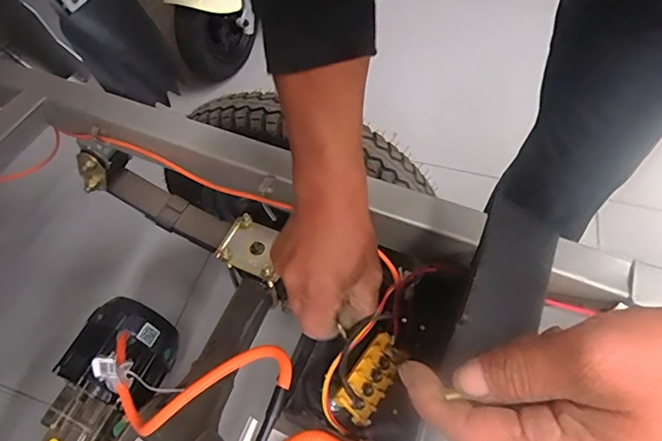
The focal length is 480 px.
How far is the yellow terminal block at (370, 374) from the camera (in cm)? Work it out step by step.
Edge pixels: (391, 335), (339, 421)
Real span ≈ 9.5 cm
Span in the image = √((391 - 339)² + (421 - 335)²) = 100 px
Distance = focal length · real span / span in the image = 480 · 9.5 / 100 = 45.6 cm
